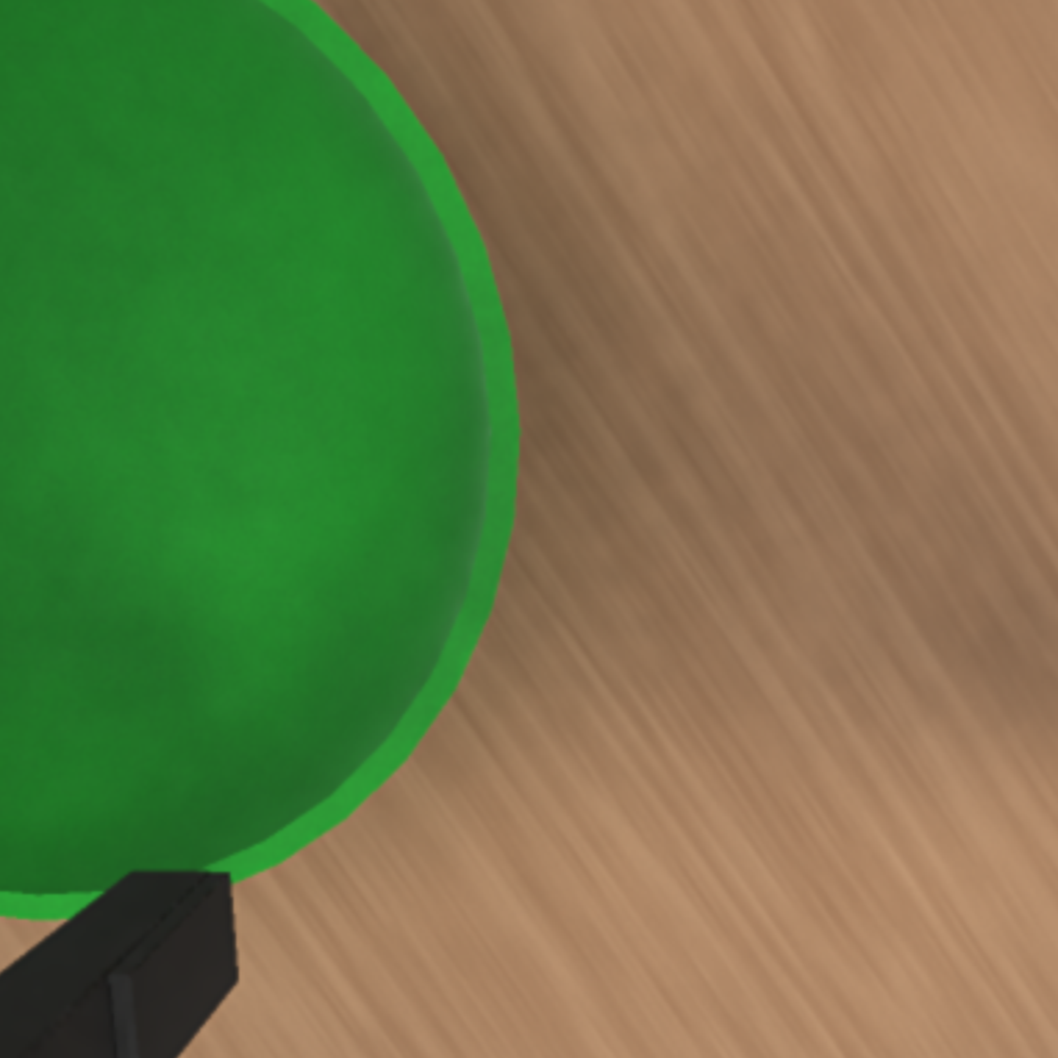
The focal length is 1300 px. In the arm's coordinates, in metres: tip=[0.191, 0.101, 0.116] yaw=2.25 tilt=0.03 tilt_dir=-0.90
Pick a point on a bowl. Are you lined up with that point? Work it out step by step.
Bowl: pixel (134, 404)
Spot straight below the gripper: (769, 765)
Offset right in the image ≈ -0.077 m
Offset up in the image ≈ 0.048 m
Image right, in the arm's axes = (cos(yaw), sin(yaw)) = (cos(2.25), sin(2.25)) = (-0.628, 0.778)
Image up, in the arm's axes = (-sin(yaw), cos(yaw)) = (-0.778, -0.628)
Move = offset right * image right + offset up * image up = -0.077 * (-0.628, 0.778) + 0.048 * (-0.778, -0.628) = (0.011, -0.090) m
Target = tip + move = (0.191, 0.101) + (0.011, -0.090) = (0.202, 0.011) m
Length of the move = sqrt(0.011^2 + (-0.090)^2) = 0.091 m
Lined up (within 0.02 m)? 0.091 >= 0.02, so no
